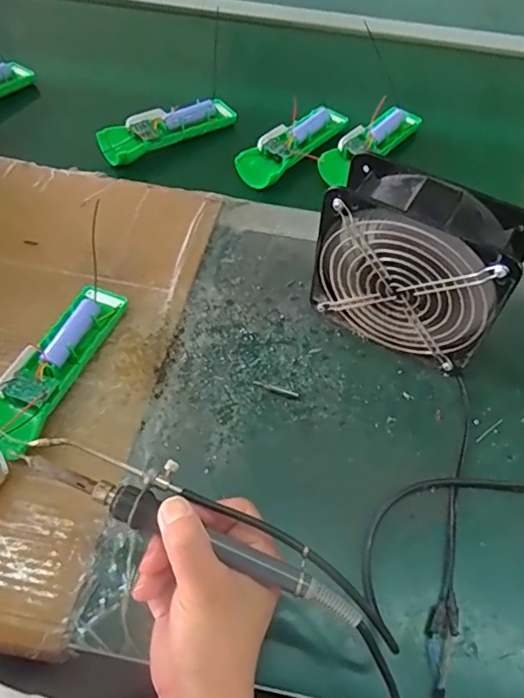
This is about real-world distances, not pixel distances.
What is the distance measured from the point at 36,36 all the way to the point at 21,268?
1.848 feet

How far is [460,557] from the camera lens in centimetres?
39.4

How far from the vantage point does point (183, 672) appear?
27.1 centimetres

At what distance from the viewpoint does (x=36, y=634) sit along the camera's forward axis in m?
0.360

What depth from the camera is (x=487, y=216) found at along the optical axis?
1.272 ft

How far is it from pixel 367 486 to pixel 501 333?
0.204 meters

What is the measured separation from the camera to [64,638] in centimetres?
35.7

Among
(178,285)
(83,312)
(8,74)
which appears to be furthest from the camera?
(8,74)

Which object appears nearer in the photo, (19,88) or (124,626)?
(124,626)

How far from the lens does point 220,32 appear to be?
0.859 m

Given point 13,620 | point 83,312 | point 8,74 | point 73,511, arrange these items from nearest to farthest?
point 13,620
point 73,511
point 83,312
point 8,74

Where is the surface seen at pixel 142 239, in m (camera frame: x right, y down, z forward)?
(-0.119, -0.109, 0.549)

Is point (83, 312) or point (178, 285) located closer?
point (83, 312)

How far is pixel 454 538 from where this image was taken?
40.1 centimetres

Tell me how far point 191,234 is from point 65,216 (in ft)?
0.410

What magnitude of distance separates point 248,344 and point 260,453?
106 millimetres

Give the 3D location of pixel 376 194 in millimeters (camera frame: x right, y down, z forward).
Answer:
(85, -115, 406)

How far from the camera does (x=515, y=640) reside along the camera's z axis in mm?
367

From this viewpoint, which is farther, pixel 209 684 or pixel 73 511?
pixel 73 511

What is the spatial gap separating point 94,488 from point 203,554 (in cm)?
7.5

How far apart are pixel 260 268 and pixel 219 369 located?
0.124 metres

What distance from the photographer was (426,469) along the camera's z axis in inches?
16.88

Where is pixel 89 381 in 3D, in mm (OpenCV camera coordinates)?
(-143, 27, 459)
